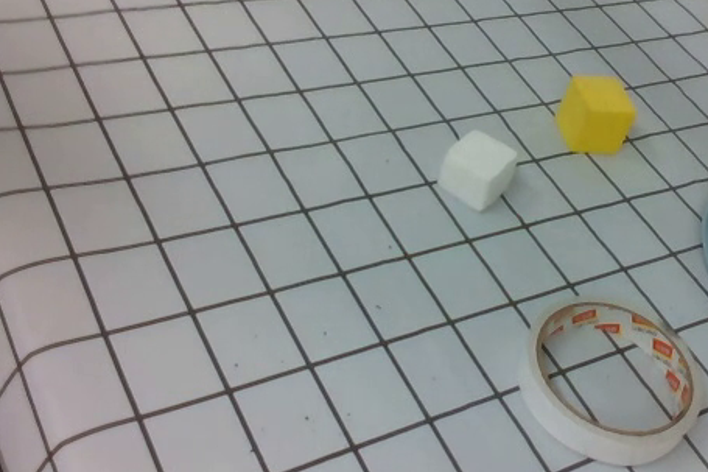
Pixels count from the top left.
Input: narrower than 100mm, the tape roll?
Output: Yes
